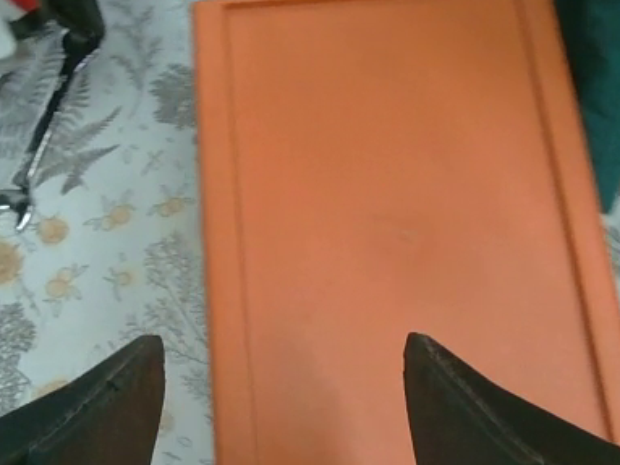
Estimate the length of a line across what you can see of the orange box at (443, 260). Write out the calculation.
True size ≈ 15.9 cm
Edge pixels: (207, 277), (606, 250)
Size in pixels = √((606 − 207)² + (277 − 250)²) = 400 px
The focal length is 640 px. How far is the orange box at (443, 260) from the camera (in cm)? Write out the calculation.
Distance from the camera = focal length × true size ÷ size in pixels = 640 × 15.9 ÷ 400 = 25.4 cm
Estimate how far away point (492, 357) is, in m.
0.244
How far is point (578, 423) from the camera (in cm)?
23.8
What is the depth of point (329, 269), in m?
0.253
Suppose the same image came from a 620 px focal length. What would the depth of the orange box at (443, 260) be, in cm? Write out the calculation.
Distance from the camera = focal length × true size ÷ size in pixels = 620 × 15.9 ÷ 400 = 24.6 cm
